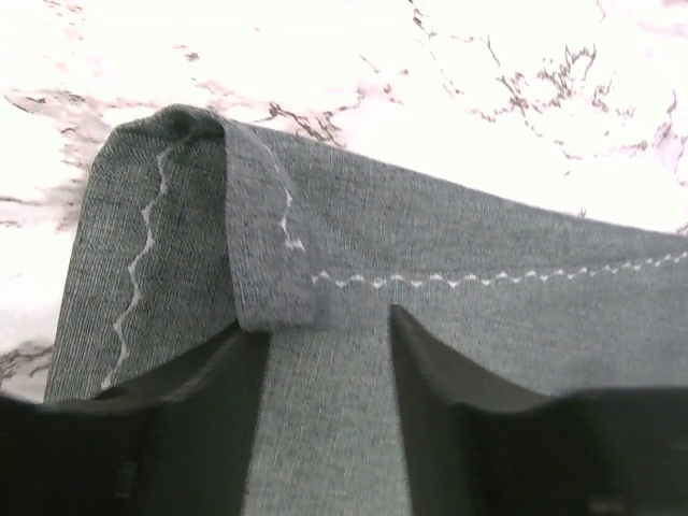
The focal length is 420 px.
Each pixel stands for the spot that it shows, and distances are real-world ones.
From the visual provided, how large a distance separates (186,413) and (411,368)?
0.167 ft

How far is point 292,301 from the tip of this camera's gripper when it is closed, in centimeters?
2.0

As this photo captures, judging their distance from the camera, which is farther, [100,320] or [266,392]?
[266,392]

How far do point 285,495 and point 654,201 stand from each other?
1.062 ft

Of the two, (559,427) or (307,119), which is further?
(307,119)

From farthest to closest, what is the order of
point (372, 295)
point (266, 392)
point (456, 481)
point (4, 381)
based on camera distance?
point (372, 295), point (266, 392), point (4, 381), point (456, 481)

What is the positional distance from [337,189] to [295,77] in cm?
5.0

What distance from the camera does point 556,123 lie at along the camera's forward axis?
0.841 feet

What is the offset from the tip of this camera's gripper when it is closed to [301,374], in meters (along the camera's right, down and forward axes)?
(-0.014, 0.031, 0.038)

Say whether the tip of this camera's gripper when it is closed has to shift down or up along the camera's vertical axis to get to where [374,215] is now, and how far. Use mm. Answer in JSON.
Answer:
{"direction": "up", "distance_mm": 41}

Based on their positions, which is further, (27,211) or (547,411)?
(27,211)

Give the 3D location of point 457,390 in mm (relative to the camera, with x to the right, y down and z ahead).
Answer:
(20, 23, 76)

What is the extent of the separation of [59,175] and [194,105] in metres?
0.05

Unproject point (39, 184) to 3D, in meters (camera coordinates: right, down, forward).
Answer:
(-0.103, -0.026, 0.139)

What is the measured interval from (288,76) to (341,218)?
0.06 meters

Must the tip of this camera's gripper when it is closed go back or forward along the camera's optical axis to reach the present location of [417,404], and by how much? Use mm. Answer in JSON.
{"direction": "back", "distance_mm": 57}

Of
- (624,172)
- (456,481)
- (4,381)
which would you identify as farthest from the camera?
(624,172)

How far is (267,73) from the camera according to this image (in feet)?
0.56

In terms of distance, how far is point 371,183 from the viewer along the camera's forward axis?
192 mm

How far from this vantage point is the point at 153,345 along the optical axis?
15.9 cm

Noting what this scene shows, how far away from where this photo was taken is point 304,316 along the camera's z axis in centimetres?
17.2

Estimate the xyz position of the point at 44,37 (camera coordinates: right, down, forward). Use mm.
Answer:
(-100, -75, 138)

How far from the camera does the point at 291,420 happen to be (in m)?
0.19

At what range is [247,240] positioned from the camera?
0.14 metres

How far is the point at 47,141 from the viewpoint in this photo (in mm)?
140

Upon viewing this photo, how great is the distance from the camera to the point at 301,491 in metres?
0.19

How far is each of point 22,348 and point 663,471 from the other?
172 millimetres
